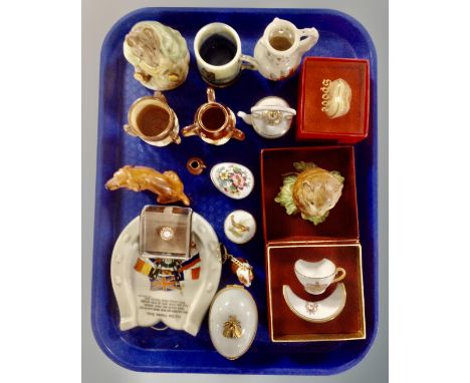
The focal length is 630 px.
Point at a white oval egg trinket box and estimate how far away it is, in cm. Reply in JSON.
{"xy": [233, 321], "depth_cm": 69.5}
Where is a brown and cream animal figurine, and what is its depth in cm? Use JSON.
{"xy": [150, 182], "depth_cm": 68.0}
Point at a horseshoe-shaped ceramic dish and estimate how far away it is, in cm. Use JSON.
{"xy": [149, 299], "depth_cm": 74.2}
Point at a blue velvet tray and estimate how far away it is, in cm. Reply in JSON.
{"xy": [212, 201], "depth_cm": 74.7}
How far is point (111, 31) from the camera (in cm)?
75.5
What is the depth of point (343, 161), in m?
0.714
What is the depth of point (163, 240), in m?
0.693
